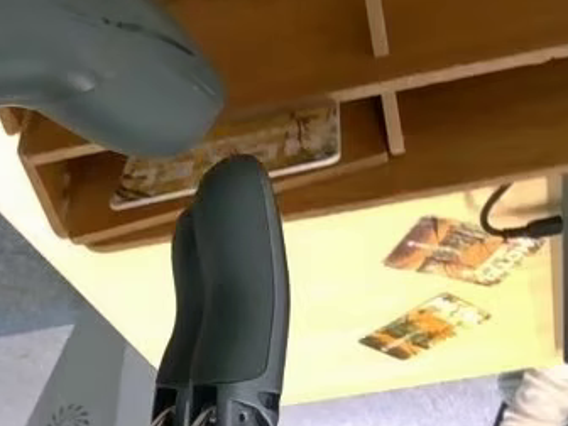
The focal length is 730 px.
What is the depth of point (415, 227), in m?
0.43
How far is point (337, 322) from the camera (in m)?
0.52
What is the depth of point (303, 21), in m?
0.20
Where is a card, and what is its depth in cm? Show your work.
Pixel: (442, 315)
Endpoints: (378, 350), (470, 304)
Apparent span = √((470 − 378)² + (350 − 304)²) = 103 px
Real span ≈ 7.8 cm
Distance from the camera = focal length × real span / apparent span = 730 × 7.8 / 103 = 55.3 cm
